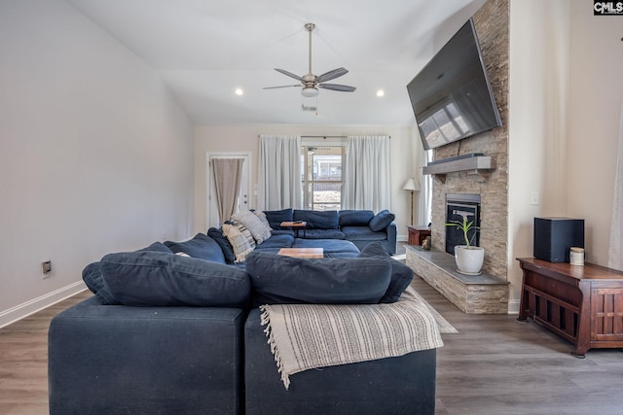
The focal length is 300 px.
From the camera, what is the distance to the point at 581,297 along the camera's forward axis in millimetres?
2111

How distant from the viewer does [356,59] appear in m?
4.64

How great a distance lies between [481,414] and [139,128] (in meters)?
5.32

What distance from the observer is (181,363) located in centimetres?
122

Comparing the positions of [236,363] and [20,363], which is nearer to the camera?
[236,363]

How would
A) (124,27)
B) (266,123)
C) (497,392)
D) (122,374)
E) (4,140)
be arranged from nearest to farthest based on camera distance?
(122,374) → (497,392) → (4,140) → (124,27) → (266,123)

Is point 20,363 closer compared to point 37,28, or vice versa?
point 20,363

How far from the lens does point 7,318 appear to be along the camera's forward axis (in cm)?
258

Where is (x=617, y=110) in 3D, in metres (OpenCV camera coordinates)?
(2.45, -0.78, 2.39)

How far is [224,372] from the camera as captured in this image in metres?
1.22

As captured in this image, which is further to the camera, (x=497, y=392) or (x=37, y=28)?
(x=37, y=28)

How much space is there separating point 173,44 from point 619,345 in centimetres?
571

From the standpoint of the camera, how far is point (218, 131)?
7.00 m

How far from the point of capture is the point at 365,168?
6883 millimetres

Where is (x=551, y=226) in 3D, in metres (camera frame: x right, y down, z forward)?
(2.02, 0.16, 2.51)

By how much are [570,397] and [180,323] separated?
2.14 m

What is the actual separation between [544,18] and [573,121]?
3.25 feet

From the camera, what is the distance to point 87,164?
11.7 feet

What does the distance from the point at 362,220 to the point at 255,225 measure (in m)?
2.47

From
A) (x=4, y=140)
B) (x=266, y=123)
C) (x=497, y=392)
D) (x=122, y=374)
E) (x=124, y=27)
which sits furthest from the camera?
(x=266, y=123)

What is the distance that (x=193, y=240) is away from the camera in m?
2.89

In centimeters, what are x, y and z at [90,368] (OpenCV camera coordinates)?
(-91, 66, 122)

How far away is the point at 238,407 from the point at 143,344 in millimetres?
467
